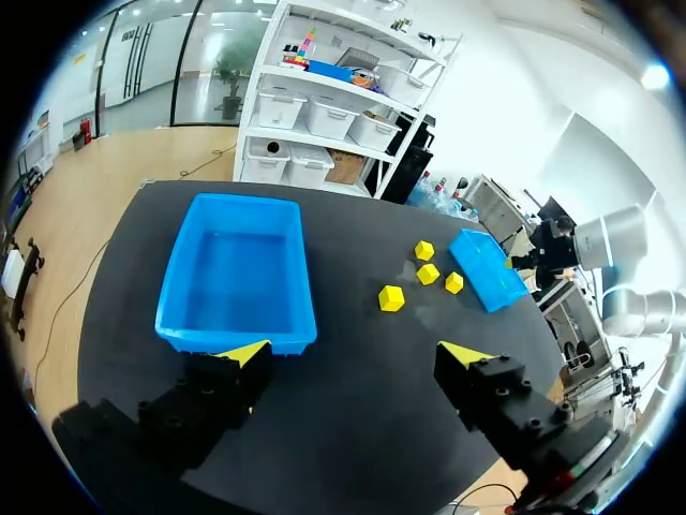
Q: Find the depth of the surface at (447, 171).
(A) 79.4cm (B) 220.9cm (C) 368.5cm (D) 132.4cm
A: (B)
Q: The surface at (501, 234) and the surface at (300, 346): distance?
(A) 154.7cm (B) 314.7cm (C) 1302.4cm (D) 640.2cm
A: (B)
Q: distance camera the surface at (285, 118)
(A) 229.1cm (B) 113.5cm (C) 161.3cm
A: (B)
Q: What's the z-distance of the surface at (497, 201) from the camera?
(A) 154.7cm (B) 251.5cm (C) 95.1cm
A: (B)
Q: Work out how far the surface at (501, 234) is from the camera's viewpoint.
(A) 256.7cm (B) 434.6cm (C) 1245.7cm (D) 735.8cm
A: (A)
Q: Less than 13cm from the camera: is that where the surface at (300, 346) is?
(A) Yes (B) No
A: (B)
